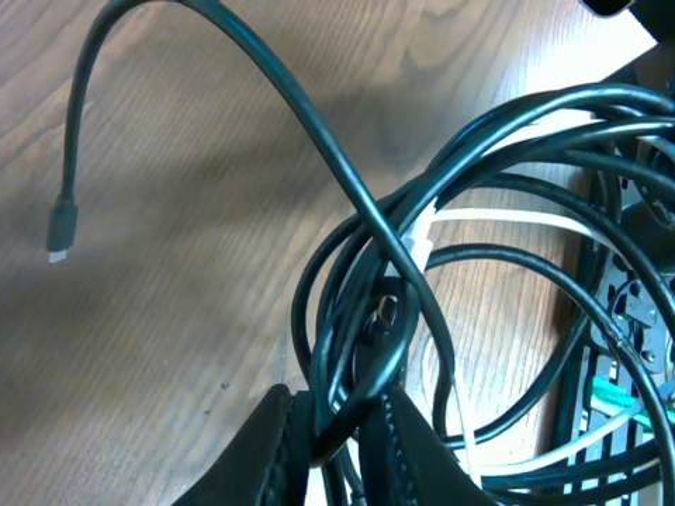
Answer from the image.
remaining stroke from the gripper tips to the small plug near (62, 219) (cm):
18.3
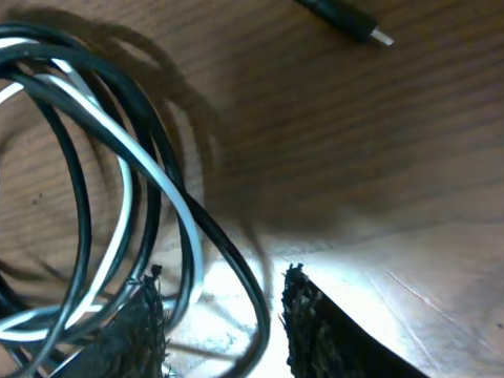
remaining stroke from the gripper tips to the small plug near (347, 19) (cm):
4.6
